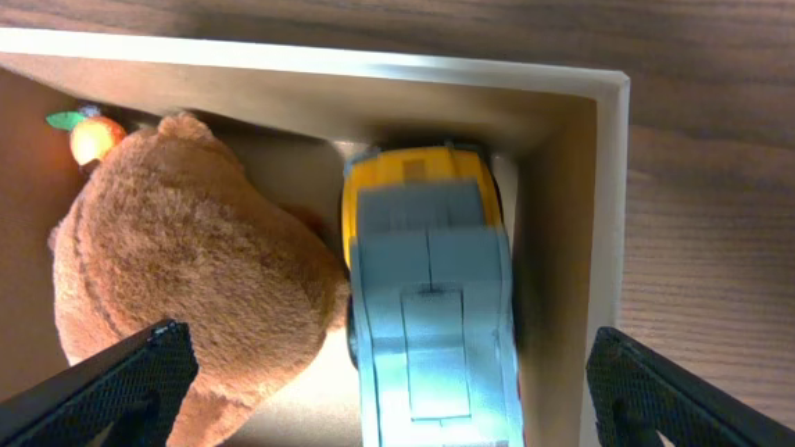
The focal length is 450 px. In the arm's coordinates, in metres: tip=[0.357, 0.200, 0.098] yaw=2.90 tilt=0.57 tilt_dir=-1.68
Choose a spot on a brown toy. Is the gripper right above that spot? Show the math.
Brown toy: at (176, 247)
Going straight down, the gripper lands at: (394, 333)
Offset right in the image ≈ -0.064 m
Offset up in the image ≈ 0.024 m
Image right, in the arm's axes = (cos(yaw), sin(yaw)) = (cos(2.90), sin(2.90)) = (-0.971, 0.239)
Image up, in the arm's axes = (-sin(yaw), cos(yaw)) = (-0.239, -0.971)
Move = offset right * image right + offset up * image up = -0.064 * (-0.971, 0.239) + 0.024 * (-0.239, -0.971) = (0.056, -0.039) m
Target = tip + move = (0.357, 0.200) + (0.056, -0.039) = (0.413, 0.161) m
Length of the move = sqrt(0.056^2 + (-0.039)^2) = 0.068 m
Lined up (within 0.02 m)? 0.068 >= 0.02, so no
